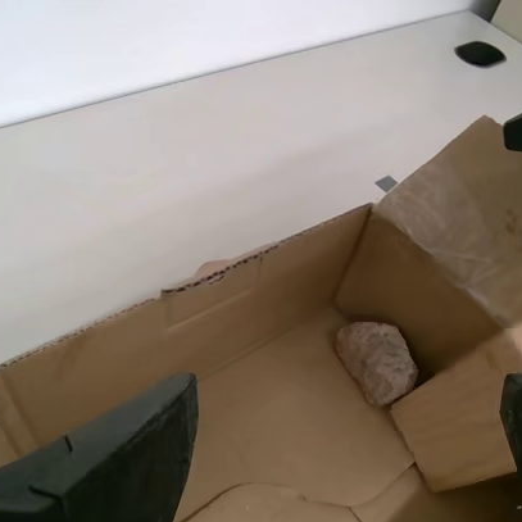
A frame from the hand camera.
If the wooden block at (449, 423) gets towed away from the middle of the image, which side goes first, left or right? right
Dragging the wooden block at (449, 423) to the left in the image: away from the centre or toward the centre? toward the centre
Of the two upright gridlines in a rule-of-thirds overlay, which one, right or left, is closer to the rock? right
